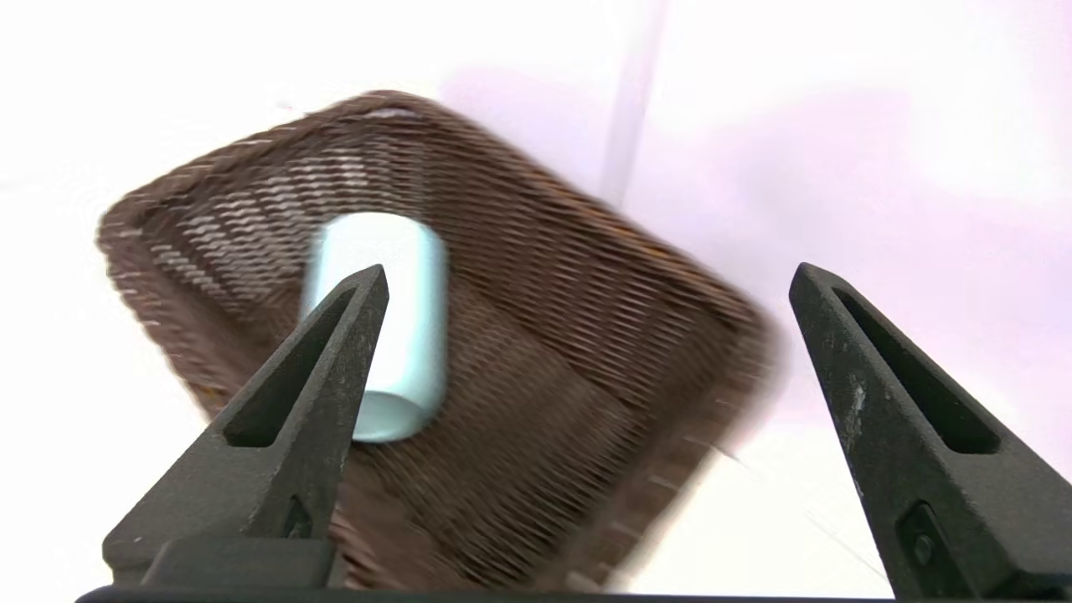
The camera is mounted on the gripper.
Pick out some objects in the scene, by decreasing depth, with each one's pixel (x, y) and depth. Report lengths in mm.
- brown woven basket: [594, 365]; 329 mm
- light blue cylinder: [406, 381]; 280 mm

